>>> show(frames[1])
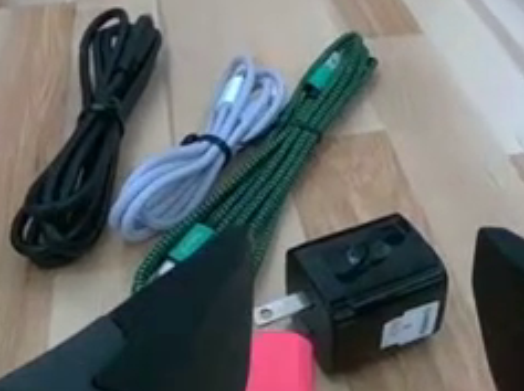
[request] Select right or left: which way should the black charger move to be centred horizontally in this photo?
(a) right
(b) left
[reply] (b) left
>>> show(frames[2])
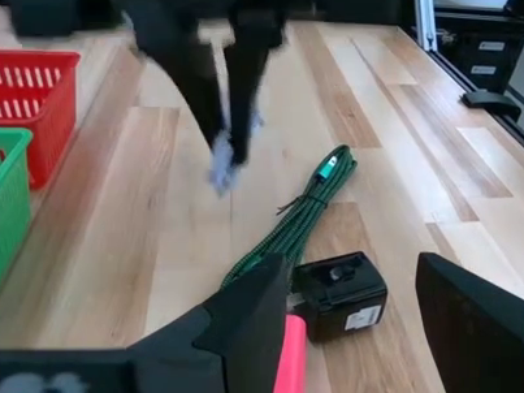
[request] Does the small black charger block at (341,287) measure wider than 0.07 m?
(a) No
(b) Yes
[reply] (a) No
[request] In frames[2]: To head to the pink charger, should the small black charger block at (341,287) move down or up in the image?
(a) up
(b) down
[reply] (b) down
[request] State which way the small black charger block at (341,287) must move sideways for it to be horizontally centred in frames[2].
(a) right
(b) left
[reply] (b) left
